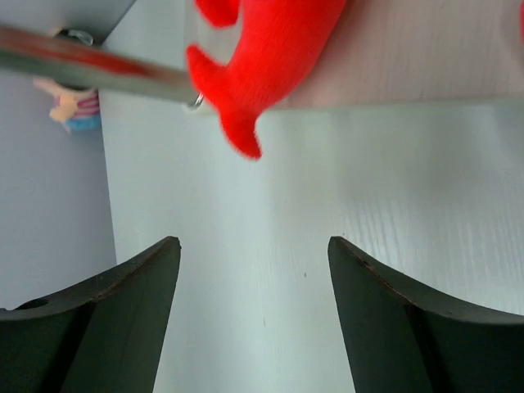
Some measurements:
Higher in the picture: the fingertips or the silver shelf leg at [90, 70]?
In the picture, the silver shelf leg at [90, 70] appears higher than the fingertips.

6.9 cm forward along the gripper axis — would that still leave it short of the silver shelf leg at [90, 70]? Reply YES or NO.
YES

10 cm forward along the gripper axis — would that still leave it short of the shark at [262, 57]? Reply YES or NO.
NO

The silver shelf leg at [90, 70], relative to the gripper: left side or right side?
Going by the photo, left.

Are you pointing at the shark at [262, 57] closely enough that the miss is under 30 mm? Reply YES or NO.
NO

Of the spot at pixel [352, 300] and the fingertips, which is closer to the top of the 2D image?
The fingertips are nearer the top of the 2D image than the spot at pixel [352, 300].

